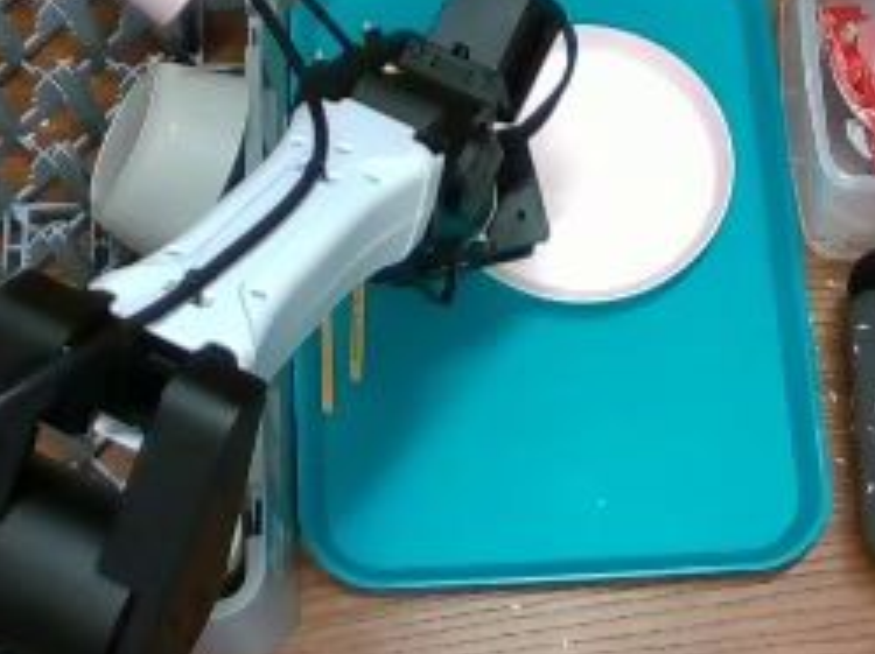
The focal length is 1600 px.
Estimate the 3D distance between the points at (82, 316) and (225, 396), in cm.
5.6
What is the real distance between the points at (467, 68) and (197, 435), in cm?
29.4
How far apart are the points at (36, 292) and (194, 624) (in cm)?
12.6
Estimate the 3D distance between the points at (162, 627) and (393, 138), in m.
0.224
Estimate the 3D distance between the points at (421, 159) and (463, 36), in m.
0.118
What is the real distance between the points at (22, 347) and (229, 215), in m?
0.103
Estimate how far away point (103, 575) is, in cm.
50.4
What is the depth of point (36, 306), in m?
0.508
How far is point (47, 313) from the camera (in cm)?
50.6
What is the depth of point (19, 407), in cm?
50.5
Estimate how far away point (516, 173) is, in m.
0.846
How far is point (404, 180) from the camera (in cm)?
62.6
